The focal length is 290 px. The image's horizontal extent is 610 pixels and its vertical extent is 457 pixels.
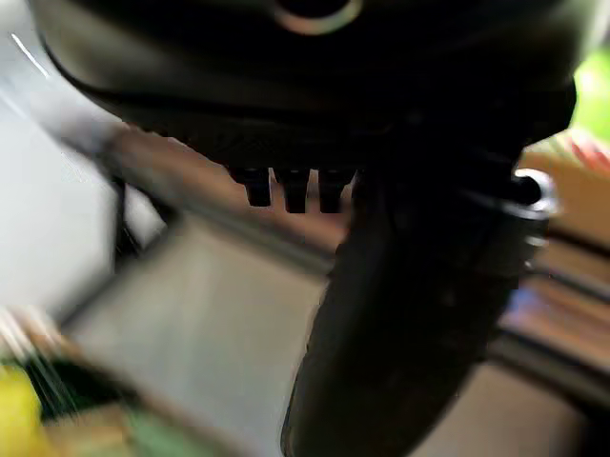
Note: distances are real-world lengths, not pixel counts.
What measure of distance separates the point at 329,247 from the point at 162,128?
28.5cm

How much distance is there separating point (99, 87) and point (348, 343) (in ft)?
0.234

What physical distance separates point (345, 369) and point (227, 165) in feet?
0.198

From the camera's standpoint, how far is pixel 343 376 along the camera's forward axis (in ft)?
0.243

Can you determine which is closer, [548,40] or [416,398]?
[548,40]

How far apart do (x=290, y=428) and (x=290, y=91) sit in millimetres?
111

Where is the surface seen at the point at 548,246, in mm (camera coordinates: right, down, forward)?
(237, 5, 301)

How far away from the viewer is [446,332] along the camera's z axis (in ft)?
0.190

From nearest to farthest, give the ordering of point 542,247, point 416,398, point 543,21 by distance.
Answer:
point 543,21 → point 416,398 → point 542,247

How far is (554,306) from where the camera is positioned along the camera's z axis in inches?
11.69

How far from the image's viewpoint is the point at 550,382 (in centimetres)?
32.4

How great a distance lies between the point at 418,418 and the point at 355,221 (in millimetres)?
54

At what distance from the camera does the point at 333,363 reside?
0.074m

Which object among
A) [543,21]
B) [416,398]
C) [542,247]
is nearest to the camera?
[543,21]

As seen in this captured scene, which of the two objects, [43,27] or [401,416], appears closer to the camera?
[43,27]

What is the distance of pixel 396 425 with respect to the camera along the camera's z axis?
0.078 meters

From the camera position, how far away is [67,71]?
1.98 inches

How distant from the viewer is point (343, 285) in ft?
0.223

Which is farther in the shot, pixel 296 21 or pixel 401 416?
pixel 401 416

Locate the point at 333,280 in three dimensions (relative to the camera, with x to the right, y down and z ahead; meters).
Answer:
(0.003, 0.010, 0.073)

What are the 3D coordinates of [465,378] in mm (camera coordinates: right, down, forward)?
(32, 30, 64)

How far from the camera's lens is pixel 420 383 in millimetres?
67
